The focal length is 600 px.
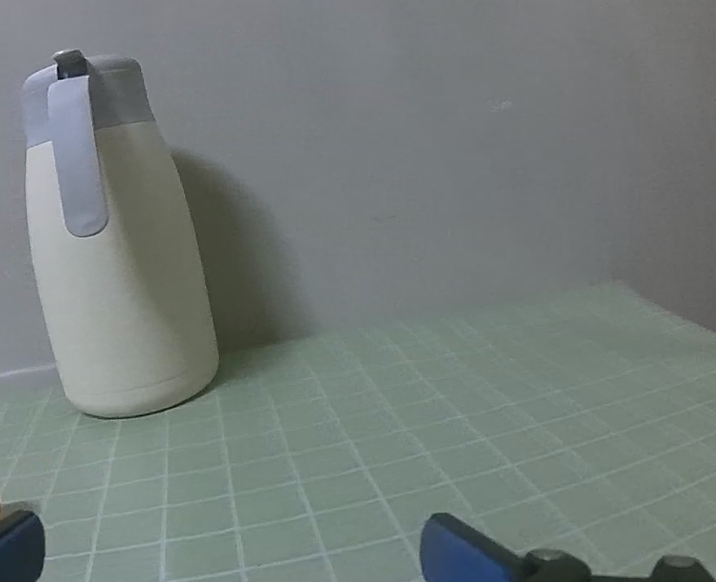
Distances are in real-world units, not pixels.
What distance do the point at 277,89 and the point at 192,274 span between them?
202 millimetres

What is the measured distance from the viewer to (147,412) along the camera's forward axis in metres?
0.423

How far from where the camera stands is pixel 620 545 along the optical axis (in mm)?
235

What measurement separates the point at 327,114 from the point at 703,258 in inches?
19.59

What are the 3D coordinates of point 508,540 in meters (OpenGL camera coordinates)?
(0.071, -0.108, -0.249)

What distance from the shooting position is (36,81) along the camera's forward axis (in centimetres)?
37.2

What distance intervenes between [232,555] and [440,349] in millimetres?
290

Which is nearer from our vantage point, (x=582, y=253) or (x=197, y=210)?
(x=197, y=210)

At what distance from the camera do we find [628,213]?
64.1 cm

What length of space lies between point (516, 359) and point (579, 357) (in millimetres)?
52

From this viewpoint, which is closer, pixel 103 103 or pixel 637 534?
pixel 637 534

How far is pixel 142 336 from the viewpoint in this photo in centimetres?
40.9

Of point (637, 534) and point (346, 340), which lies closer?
point (637, 534)

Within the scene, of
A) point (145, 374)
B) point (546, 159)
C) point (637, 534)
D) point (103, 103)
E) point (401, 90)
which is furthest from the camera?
point (546, 159)

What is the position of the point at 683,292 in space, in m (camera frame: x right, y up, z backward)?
(0.409, 0.012, -0.680)

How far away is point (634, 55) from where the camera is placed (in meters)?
0.613

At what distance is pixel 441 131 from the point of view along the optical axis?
1.882 feet

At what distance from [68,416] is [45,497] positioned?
0.424ft

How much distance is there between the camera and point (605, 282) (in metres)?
0.648

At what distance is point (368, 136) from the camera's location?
55.8 centimetres

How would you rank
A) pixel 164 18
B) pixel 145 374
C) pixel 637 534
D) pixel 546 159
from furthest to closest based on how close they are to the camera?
1. pixel 546 159
2. pixel 164 18
3. pixel 145 374
4. pixel 637 534

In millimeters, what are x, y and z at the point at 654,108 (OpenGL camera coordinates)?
(354, 219, -630)

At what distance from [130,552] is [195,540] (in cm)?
3.3
